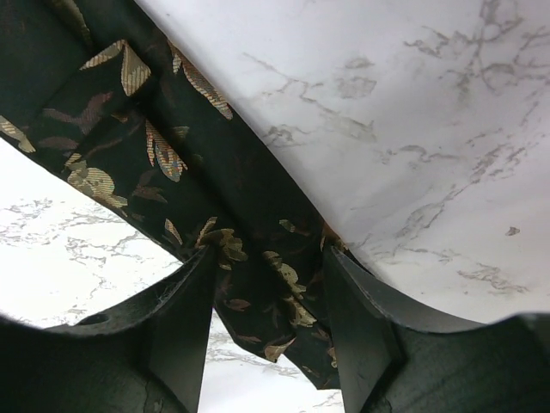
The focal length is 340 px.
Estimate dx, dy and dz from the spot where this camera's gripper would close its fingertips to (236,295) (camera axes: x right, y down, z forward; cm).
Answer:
(-1.5, 2.0, 0.5)

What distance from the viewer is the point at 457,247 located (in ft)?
0.483

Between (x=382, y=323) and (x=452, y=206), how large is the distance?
0.085 metres

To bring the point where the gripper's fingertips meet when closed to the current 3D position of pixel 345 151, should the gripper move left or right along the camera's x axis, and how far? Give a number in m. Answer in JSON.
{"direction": "right", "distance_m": 0.028}

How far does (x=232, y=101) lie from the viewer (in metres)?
0.111

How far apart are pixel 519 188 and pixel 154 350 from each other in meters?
0.137

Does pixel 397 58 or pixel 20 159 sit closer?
pixel 397 58

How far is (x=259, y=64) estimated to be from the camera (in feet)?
0.339

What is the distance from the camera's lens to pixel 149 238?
0.144 m

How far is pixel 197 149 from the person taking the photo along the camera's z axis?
0.119 m

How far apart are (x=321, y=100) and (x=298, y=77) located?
11 millimetres

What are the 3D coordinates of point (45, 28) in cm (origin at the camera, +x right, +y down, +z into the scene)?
(-6.4, -5.0, 9.3)

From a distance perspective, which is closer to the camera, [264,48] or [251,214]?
[264,48]

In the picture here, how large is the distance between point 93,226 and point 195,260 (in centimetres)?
5.8

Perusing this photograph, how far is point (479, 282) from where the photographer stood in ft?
0.529

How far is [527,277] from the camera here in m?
0.158

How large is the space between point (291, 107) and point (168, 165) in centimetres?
4.8

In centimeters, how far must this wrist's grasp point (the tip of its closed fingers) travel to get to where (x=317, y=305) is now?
3.8

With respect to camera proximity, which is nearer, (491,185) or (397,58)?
(397,58)

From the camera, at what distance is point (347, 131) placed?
11.6 cm

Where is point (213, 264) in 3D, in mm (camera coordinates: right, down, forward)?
(-24, 23, 137)

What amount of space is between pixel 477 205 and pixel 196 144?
0.365ft

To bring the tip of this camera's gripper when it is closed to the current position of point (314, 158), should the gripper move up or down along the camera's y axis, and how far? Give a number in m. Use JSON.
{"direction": "up", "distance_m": 0.038}

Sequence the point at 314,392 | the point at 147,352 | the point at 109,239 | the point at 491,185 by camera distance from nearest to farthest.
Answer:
the point at 147,352
the point at 491,185
the point at 109,239
the point at 314,392

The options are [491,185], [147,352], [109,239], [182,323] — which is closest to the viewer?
[147,352]

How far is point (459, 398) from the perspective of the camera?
4.7 centimetres

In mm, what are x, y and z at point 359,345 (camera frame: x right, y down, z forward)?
(22, 36, 86)
